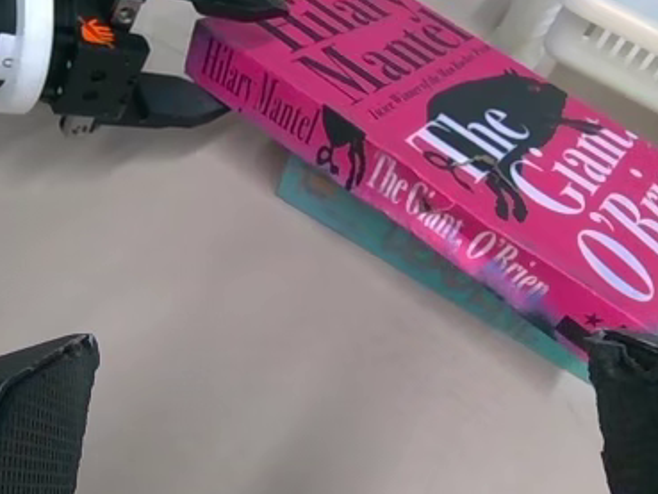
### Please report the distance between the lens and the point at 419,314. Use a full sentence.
The photo places the point at 419,314 at a depth of 35 centimeters.

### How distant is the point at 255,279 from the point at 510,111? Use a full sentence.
From the point at 510,111 to the point at 255,279 it is 17 centimeters.

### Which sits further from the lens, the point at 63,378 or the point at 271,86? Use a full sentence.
Comparing the point at 271,86 with the point at 63,378, the object at greater depth is the point at 271,86.

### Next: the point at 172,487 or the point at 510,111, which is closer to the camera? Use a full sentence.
Between the point at 172,487 and the point at 510,111, the one closer to the camera is the point at 172,487.

